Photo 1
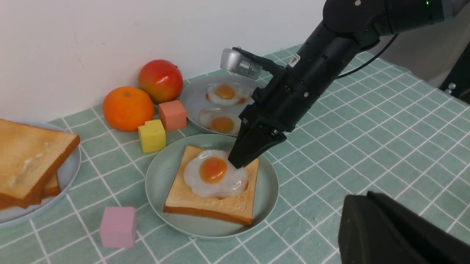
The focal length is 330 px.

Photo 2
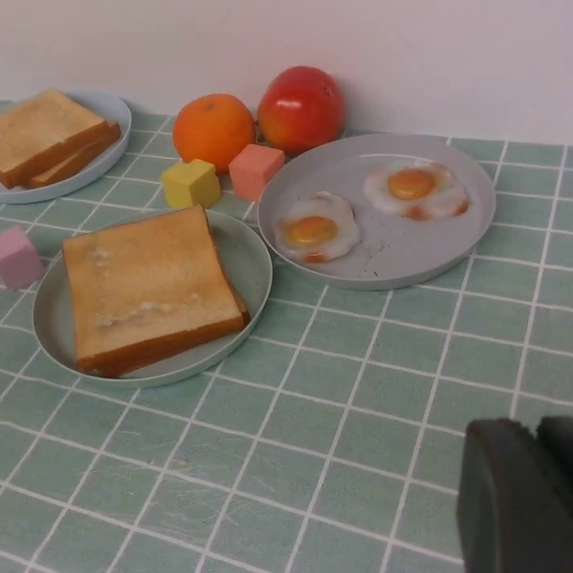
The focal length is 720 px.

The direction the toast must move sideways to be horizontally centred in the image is right.
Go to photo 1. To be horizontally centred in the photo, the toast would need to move right.
